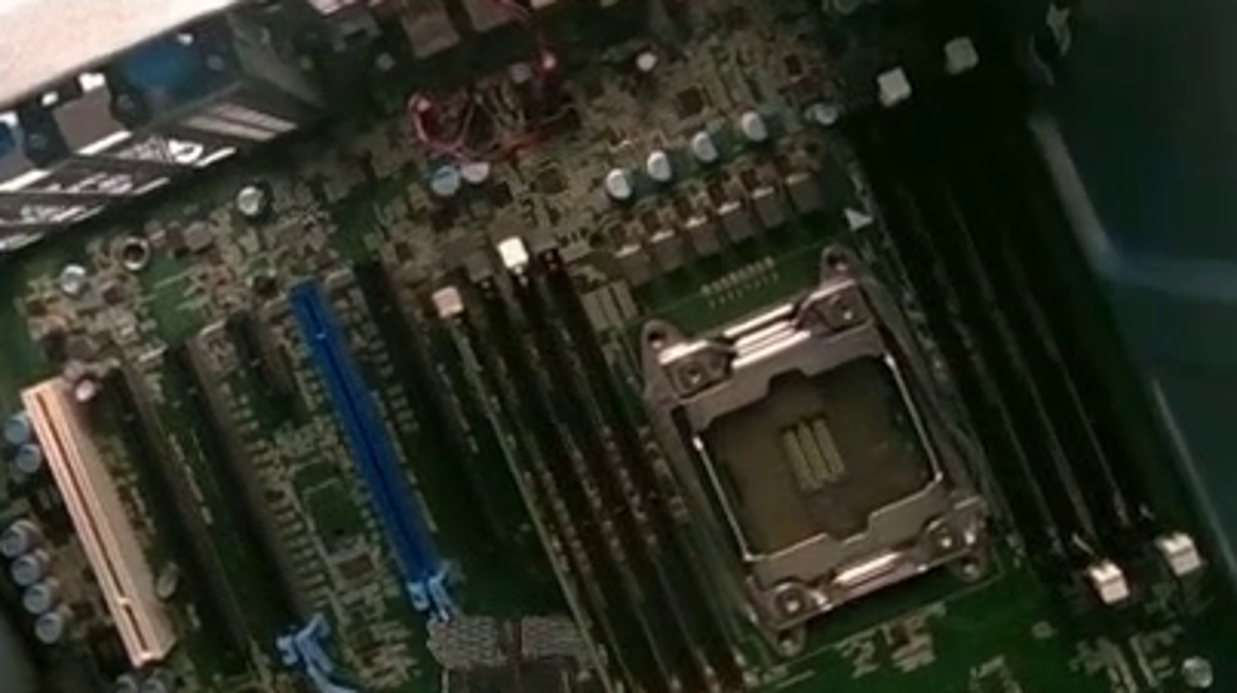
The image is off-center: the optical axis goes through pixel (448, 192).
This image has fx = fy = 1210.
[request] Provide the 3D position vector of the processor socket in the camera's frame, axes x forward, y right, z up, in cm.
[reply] [34.5, 10.1, -6.6]
